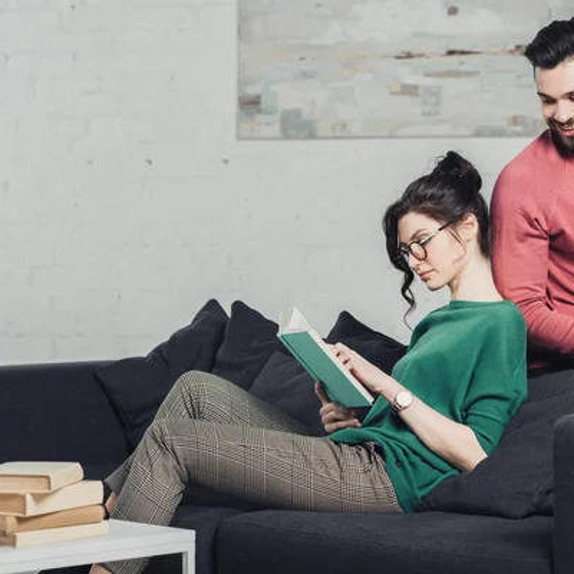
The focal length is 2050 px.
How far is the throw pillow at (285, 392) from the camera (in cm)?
526.5
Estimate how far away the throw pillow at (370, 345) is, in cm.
529.9
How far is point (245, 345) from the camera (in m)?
5.819
